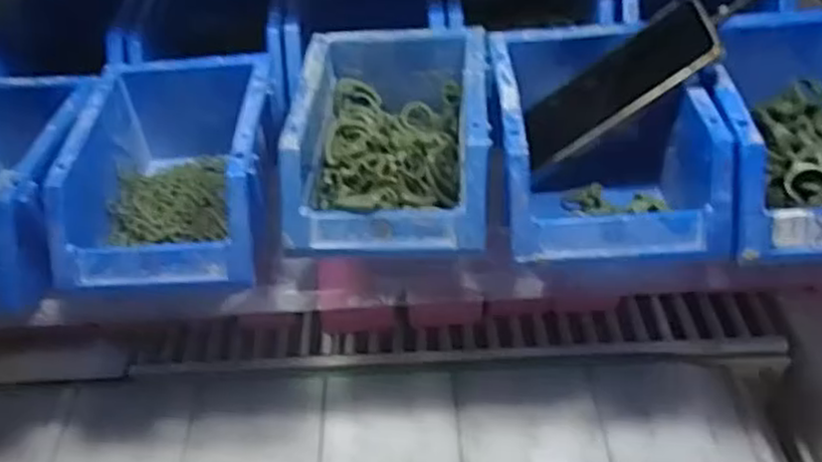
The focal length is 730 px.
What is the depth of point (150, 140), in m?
0.448
